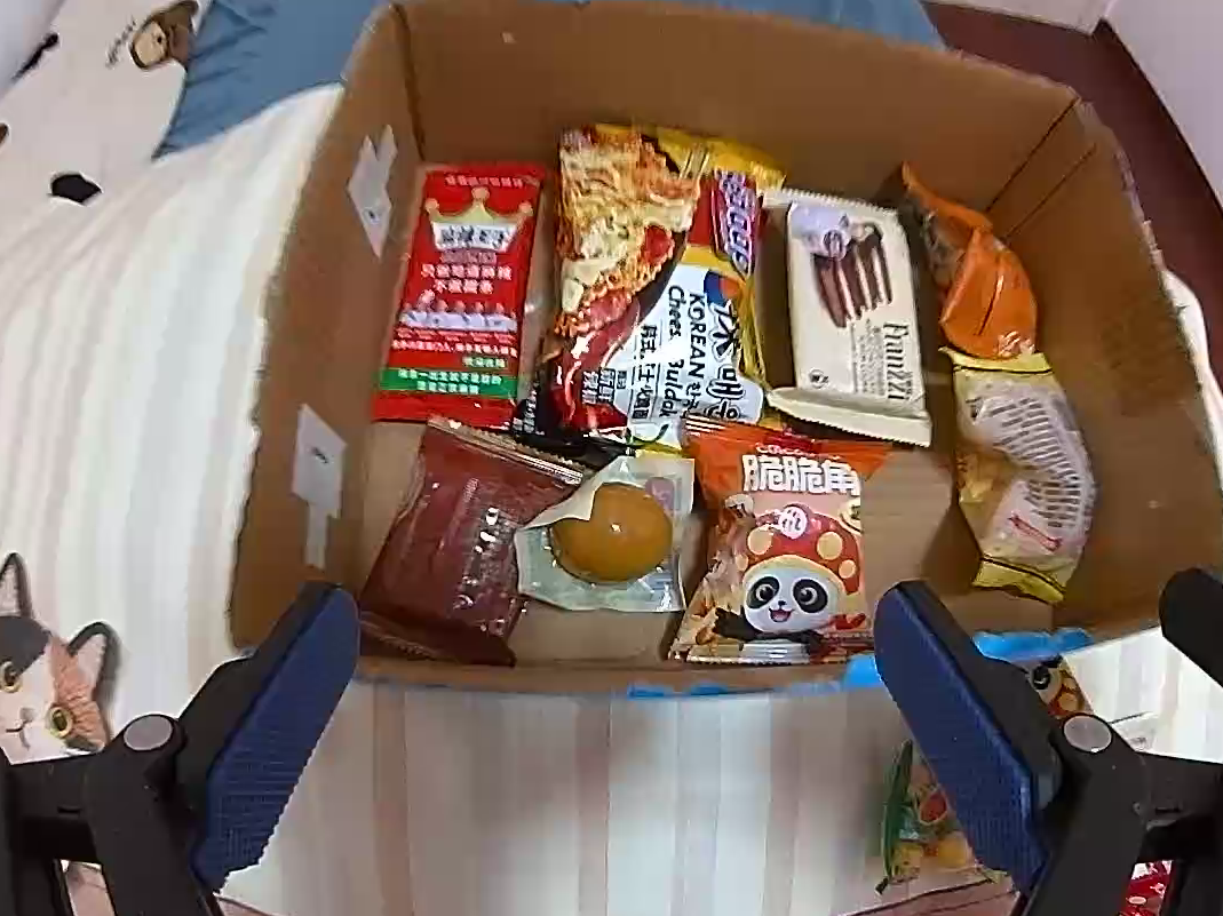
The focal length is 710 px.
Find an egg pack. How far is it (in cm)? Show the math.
Position in the image: (609, 533)
Opposite edges: (522, 527), (684, 533)
Span in the image = √((684 − 522)² + (533 − 527)²) = 162 px
True span ≈ 5.7 cm
Depth = focal length × true span / span in the image = 710 × 5.7 / 162 = 25.0 cm
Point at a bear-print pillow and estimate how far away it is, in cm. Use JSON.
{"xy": [94, 69], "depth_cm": 73.5}
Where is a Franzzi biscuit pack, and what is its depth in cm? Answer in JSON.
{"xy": [856, 310], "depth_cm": 27.5}
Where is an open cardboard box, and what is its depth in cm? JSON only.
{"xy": [1135, 344], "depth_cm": 23.2}
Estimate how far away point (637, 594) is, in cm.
23.9
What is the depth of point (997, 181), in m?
0.311
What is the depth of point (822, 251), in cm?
28.4
